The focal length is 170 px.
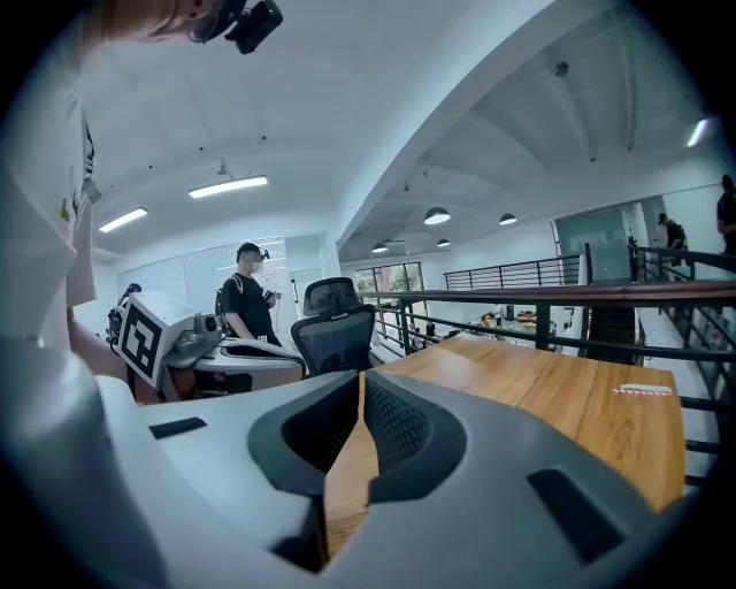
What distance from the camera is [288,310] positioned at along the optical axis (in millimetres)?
3414

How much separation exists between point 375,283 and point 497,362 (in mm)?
6003

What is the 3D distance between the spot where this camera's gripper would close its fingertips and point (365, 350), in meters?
1.092

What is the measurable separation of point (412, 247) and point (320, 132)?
197.49 inches

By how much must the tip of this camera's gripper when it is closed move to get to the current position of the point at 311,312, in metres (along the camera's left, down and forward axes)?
(0.297, 0.069, 0.829)

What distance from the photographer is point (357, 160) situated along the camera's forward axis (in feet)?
6.604

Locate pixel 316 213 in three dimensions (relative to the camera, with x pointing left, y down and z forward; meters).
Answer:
(1.065, -1.665, 3.516)

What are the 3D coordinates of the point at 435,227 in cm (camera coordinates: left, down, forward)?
(-284.9, -259.8, 665.9)

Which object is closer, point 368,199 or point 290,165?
point 368,199

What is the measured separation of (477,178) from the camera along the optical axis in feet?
12.819

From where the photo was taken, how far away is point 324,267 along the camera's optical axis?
12.777 feet

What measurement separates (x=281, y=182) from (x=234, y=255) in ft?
5.986

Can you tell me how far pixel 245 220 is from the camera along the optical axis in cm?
301.7

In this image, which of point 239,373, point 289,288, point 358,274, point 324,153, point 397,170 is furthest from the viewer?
point 358,274

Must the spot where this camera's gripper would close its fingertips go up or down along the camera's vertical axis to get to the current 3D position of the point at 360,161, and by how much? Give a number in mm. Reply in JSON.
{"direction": "up", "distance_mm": 1702}

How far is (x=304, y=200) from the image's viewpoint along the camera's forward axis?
3396mm

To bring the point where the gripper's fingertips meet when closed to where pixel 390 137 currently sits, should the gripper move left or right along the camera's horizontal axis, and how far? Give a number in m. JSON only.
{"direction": "right", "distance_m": 0.227}

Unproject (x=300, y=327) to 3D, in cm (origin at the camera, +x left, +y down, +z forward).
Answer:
(34.9, 19.8, 88.6)

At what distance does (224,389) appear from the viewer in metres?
0.129

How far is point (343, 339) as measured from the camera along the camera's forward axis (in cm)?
103.2

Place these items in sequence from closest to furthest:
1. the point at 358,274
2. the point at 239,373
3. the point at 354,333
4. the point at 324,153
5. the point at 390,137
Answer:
the point at 239,373 → the point at 354,333 → the point at 390,137 → the point at 324,153 → the point at 358,274

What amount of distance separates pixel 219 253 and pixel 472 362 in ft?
13.960

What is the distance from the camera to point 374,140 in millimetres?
1523

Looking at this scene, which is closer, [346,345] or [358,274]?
[346,345]

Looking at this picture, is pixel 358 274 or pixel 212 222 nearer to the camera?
pixel 212 222

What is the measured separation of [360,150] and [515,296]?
2.289 metres

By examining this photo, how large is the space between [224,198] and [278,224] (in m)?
1.335
